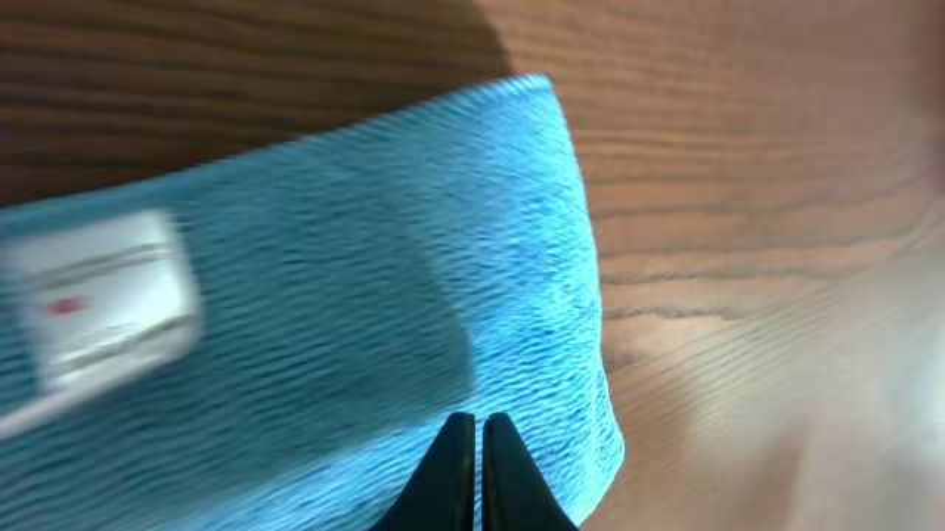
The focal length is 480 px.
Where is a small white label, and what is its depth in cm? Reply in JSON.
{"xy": [104, 278], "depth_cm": 7.2}
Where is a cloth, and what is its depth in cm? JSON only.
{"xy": [389, 242], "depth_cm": 9.2}
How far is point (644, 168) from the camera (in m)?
0.184
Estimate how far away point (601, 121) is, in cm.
16.7
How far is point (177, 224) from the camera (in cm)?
8.0
